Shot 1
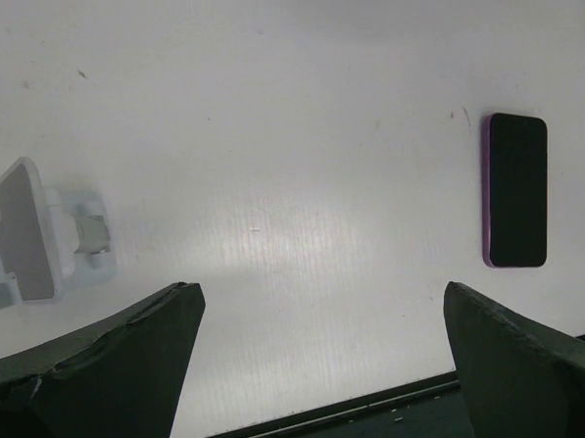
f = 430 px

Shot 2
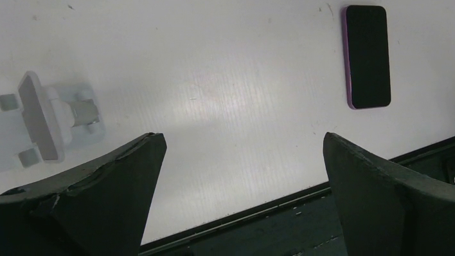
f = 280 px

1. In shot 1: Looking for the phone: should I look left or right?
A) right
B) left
A) right
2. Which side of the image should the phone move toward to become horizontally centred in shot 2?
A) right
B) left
B) left
